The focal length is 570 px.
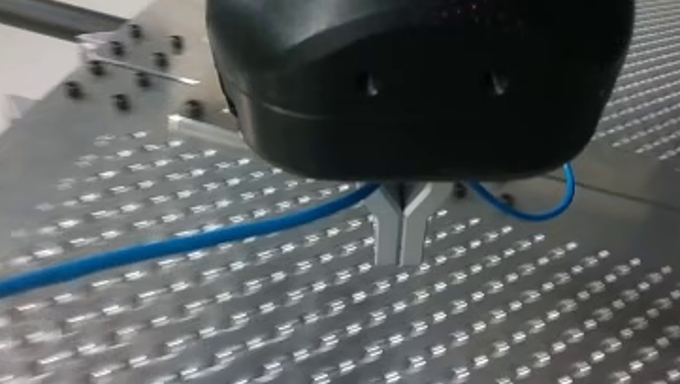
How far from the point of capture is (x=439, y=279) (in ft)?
0.951

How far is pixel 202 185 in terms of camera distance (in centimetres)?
31.1

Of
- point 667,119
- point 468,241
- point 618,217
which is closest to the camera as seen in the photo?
point 468,241

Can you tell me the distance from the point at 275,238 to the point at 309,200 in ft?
0.124

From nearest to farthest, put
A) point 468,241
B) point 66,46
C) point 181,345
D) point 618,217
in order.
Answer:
point 181,345
point 468,241
point 618,217
point 66,46

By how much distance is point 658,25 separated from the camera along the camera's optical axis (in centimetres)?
71.6

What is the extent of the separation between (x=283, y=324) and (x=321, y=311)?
1.9 cm

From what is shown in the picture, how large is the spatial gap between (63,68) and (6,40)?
45mm

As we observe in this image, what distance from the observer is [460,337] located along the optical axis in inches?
10.45

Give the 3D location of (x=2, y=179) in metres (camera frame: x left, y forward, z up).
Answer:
(0.163, 0.284, 0.006)

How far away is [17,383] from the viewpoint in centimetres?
20.6

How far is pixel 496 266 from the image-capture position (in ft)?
1.004

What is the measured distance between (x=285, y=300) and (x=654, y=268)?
0.224 m

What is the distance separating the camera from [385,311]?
0.266 meters

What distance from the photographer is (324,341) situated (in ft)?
0.801

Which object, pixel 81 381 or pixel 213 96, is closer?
pixel 81 381

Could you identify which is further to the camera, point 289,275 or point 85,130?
point 85,130

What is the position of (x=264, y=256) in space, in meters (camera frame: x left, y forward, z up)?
(0.037, 0.280, -0.032)

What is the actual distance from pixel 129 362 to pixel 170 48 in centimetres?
26.1

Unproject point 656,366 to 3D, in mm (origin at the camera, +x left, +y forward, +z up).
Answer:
(-155, 273, -85)

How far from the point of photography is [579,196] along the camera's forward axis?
377mm

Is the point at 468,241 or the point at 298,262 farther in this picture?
the point at 468,241

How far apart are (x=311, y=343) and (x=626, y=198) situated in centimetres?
25.9
